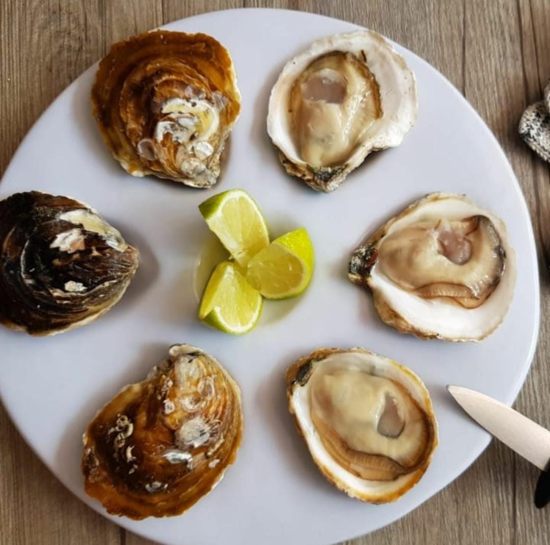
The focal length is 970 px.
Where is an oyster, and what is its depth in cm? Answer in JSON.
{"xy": [164, 438], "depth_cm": 48.1}
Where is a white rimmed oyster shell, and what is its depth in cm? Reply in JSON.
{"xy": [439, 269], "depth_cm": 50.4}
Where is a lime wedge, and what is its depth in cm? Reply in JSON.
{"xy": [236, 223], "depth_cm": 49.3}
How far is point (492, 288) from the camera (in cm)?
50.0
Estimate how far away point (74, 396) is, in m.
0.50
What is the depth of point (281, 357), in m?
0.50
